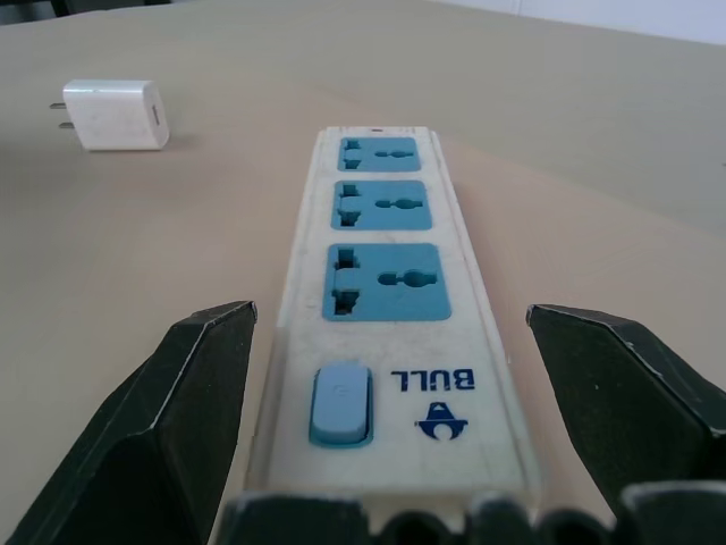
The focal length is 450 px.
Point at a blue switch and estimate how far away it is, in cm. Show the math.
Position in the image: (342, 419)
Endpoints: (312, 404), (371, 404)
Apparent span = 371 − 312 = 59 px
True span ≈ 1.2 cm
Distance from the camera = focal length × true span / apparent span = 450 × 1.2 / 59 = 9.2 cm
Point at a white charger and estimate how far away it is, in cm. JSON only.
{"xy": [117, 114], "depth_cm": 24.3}
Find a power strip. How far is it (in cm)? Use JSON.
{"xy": [389, 409], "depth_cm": 9.0}
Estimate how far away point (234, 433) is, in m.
0.086
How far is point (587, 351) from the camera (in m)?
0.080
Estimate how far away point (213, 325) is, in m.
0.080
